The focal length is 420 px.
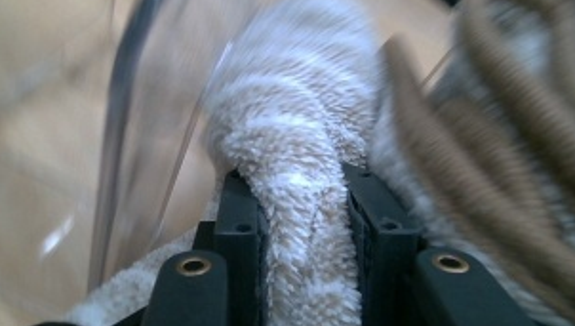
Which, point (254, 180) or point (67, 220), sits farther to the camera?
point (67, 220)

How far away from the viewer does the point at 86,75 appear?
0.663 feet

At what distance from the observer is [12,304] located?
127mm

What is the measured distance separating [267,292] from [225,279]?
1.5 centimetres

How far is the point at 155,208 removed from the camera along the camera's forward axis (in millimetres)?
171

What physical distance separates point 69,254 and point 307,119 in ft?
0.35

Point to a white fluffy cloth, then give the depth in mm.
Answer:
[290, 101], 92 mm

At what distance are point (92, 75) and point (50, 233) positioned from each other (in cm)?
9.1

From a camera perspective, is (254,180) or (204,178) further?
(204,178)

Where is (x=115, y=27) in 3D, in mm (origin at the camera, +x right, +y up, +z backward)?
(-100, 78, -234)

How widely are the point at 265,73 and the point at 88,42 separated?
0.540 ft

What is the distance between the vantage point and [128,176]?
0.17m

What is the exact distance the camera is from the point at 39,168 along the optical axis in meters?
0.16

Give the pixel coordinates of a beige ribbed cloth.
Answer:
(528, 130)

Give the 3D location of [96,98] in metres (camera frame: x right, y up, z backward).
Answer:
(-0.093, 0.031, -0.195)

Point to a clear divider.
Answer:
[147, 111]

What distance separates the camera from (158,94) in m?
0.21

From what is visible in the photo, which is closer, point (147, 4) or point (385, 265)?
point (385, 265)

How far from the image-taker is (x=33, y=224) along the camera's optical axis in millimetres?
146

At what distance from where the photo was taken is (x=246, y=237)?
0.07 metres
